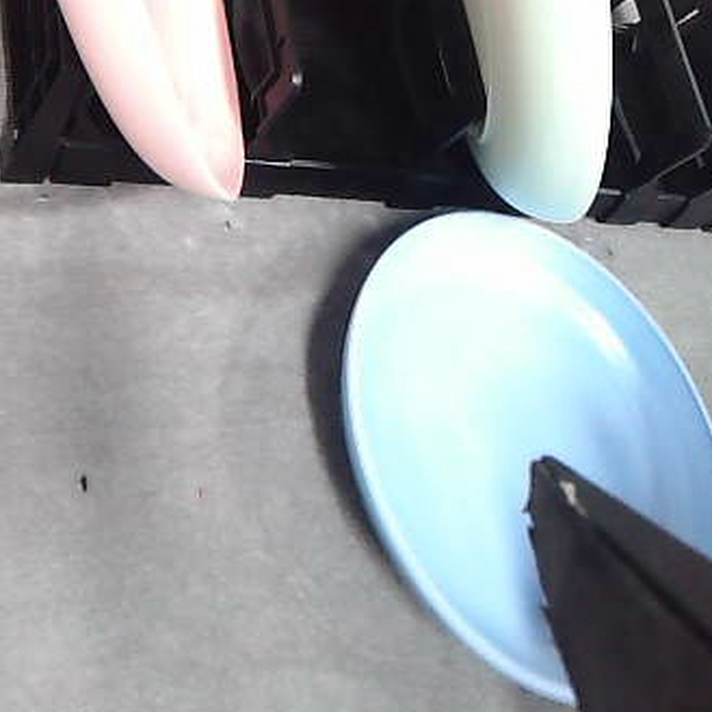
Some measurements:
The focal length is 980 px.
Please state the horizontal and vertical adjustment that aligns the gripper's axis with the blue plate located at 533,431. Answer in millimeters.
Move the gripper 118 millimeters to the right and 149 millimeters down.

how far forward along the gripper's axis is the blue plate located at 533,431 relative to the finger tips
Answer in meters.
About 0.267 meters, forward only.

